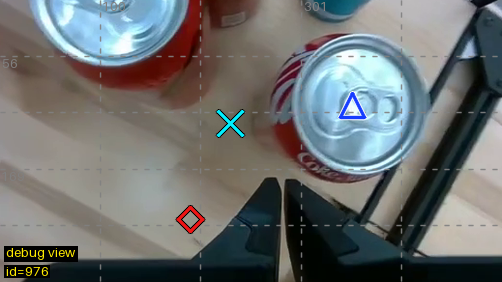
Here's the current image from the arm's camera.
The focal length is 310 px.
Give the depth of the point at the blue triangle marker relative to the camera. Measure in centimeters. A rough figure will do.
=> I'd say 12 centimeters.
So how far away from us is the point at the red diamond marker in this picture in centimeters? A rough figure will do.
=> Maybe 28 centimeters.
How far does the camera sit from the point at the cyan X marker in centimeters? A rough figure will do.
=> It's 24 centimeters away.
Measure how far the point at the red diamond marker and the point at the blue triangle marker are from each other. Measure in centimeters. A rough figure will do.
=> roughly 21 centimeters
